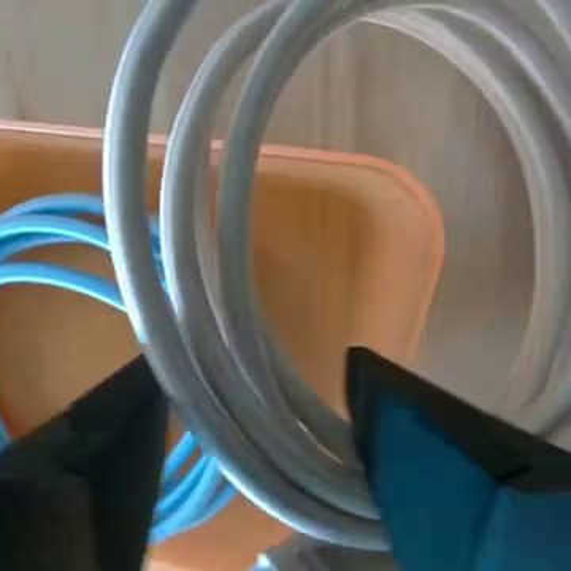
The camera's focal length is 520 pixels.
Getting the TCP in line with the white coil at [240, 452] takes 0.6 cm left and 0.4 cm down.
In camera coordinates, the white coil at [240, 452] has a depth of 9.3 cm.
